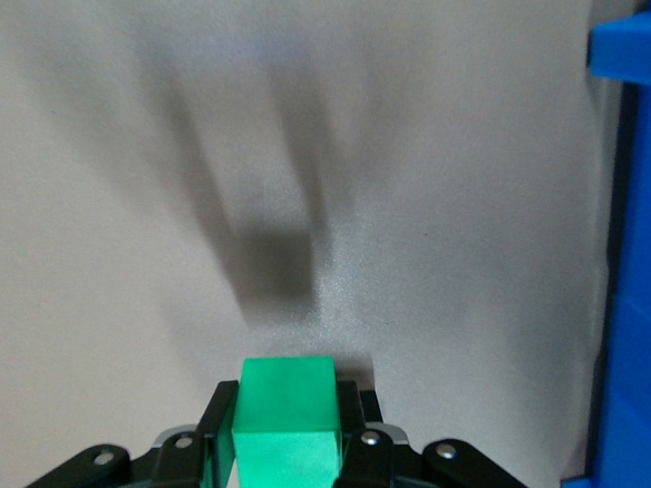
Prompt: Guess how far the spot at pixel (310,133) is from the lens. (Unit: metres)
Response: 0.163

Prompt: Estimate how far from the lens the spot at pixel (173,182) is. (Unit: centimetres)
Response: 16.6

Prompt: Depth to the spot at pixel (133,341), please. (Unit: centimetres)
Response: 19.8

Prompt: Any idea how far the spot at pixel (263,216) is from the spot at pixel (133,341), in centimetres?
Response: 8.9

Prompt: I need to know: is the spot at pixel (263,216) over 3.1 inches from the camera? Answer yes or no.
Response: Yes.

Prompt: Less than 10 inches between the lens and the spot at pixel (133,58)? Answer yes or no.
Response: Yes.

